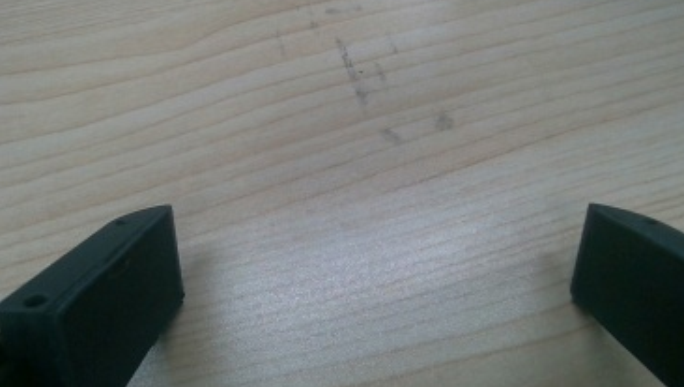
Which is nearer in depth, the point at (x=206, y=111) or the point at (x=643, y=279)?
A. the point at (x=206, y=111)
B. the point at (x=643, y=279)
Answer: B
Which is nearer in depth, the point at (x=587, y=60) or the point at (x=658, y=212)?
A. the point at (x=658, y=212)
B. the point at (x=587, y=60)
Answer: A
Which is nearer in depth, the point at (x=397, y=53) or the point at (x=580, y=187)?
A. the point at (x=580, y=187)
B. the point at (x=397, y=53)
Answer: A
